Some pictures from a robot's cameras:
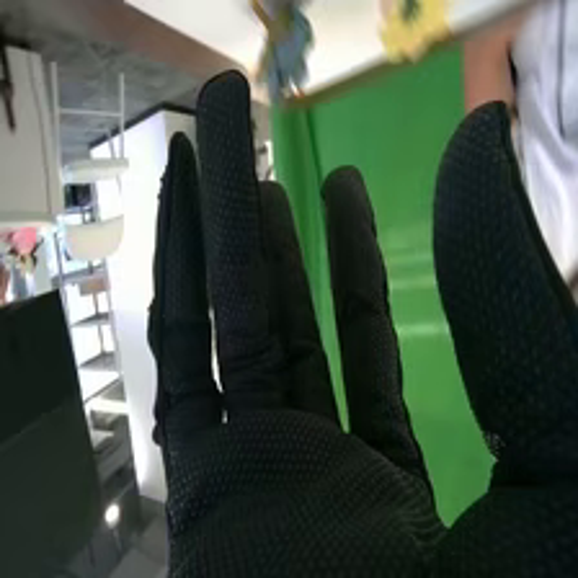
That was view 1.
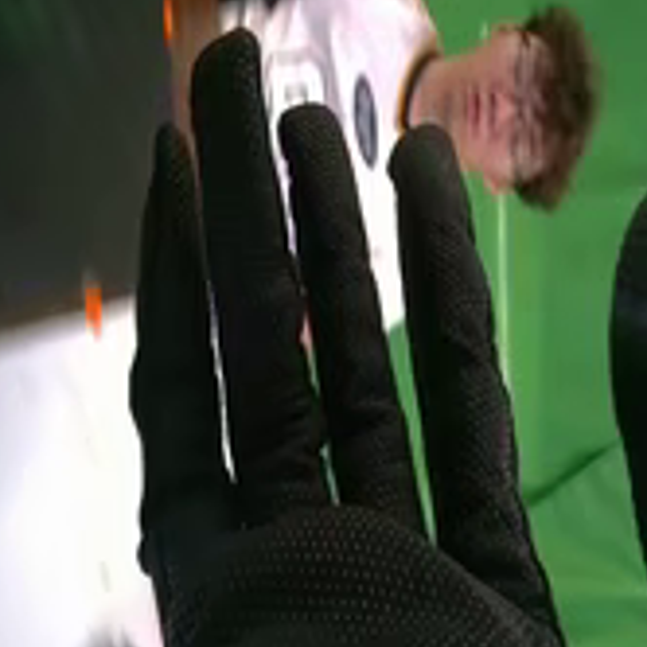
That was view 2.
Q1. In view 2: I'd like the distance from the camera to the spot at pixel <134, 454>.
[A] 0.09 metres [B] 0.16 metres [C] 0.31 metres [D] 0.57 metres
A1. C

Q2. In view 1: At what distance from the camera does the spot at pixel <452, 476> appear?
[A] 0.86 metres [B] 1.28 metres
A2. B

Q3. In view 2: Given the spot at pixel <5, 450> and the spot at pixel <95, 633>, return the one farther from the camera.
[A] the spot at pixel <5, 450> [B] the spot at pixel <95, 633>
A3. B

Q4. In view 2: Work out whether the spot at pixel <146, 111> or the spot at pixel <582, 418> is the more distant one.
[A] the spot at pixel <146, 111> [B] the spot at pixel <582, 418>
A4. B

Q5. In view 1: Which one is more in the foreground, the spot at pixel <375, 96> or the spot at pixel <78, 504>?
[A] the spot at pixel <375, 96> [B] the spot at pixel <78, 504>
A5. B

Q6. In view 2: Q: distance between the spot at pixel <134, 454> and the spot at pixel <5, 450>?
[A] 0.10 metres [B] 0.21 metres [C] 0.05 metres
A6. A

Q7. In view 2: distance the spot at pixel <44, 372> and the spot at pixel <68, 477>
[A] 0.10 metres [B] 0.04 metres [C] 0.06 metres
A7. B

